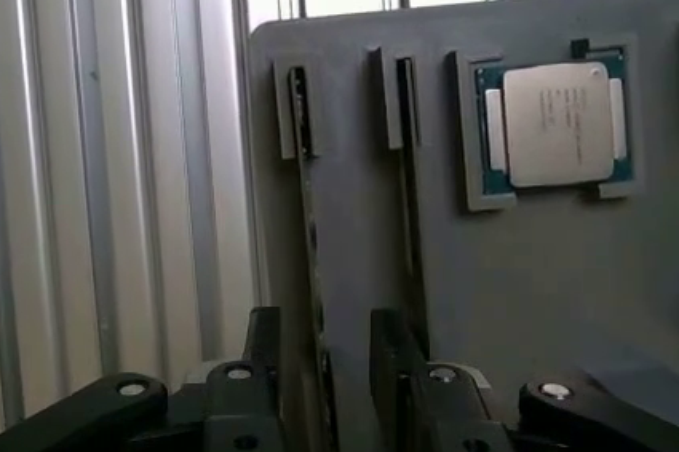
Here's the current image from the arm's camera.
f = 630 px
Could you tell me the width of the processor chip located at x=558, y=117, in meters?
0.038 m, roughly.
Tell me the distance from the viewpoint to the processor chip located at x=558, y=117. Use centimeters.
Estimated at 21.9 cm.
